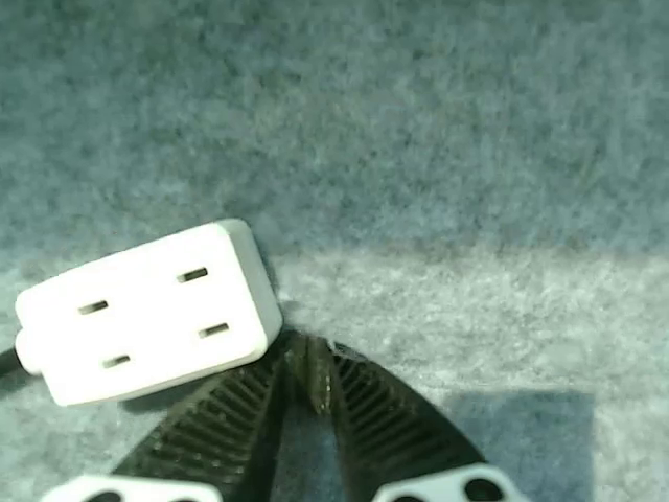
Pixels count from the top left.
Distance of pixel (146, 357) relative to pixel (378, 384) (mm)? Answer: 47
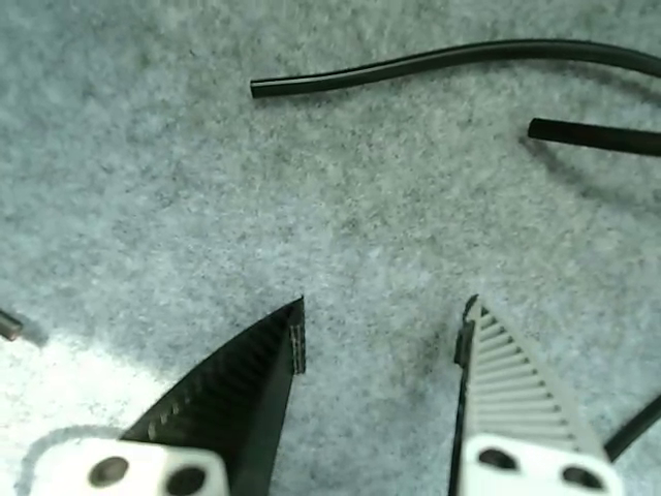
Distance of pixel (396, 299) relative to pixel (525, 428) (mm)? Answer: 57
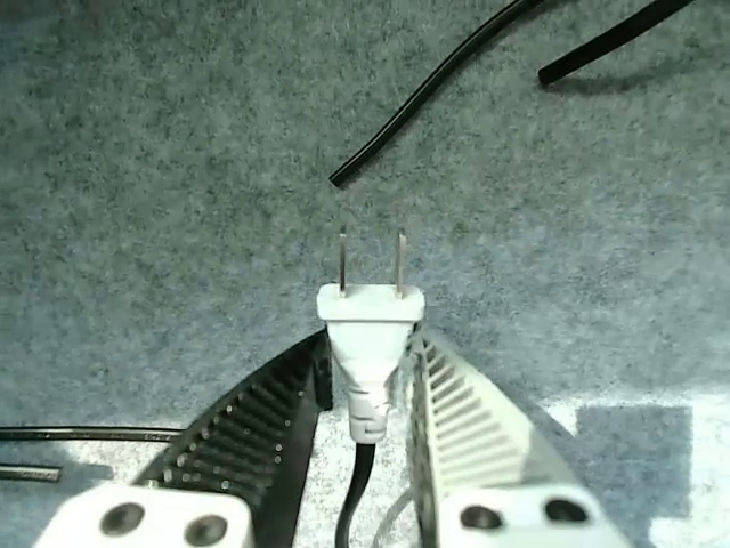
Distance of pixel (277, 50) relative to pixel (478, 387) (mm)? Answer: 128
